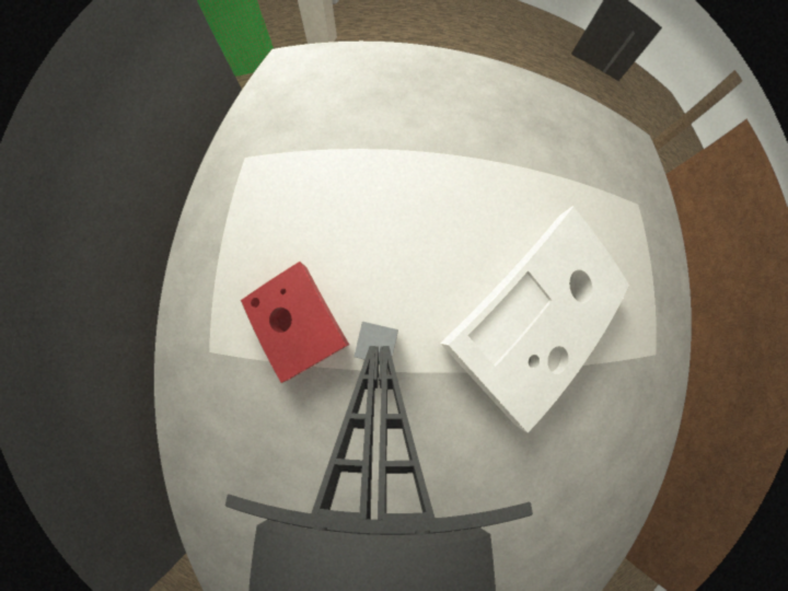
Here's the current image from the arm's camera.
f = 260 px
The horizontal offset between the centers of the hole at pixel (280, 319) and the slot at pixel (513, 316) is 18.2cm.
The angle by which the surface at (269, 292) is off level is 0°.
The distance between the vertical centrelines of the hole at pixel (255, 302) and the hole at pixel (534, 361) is 23.0cm.
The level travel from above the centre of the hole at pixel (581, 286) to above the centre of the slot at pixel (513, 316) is 8.1cm.
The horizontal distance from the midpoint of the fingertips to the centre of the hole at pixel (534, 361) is 12.3cm.
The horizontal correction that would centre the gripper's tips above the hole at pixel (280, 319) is 8.1cm.
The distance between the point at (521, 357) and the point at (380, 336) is 11.2cm.
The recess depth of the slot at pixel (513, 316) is 0.4cm.
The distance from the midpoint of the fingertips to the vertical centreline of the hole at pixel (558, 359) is 14.8cm.
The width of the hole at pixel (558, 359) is 2.4cm.
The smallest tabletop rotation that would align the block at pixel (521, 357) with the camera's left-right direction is 42°.
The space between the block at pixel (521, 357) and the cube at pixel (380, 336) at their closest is 3.7cm.
